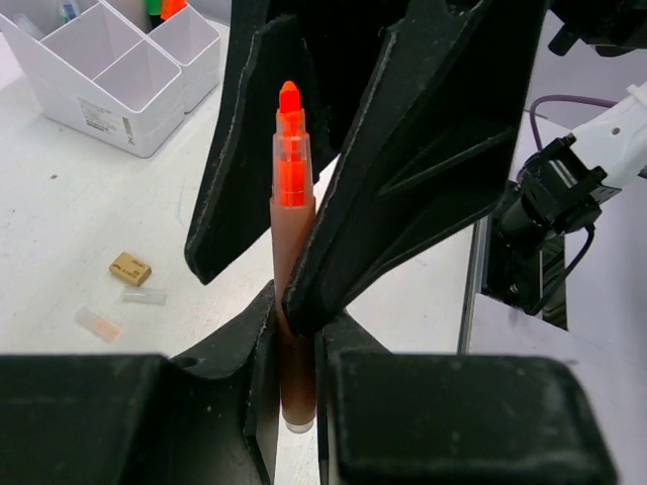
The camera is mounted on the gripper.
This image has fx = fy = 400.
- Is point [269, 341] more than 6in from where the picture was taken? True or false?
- False.
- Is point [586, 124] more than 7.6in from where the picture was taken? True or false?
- True.
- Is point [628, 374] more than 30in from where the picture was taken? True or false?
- False.
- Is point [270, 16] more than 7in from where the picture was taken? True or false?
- False.
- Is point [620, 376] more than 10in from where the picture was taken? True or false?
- True.
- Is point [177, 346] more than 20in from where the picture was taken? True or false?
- False.
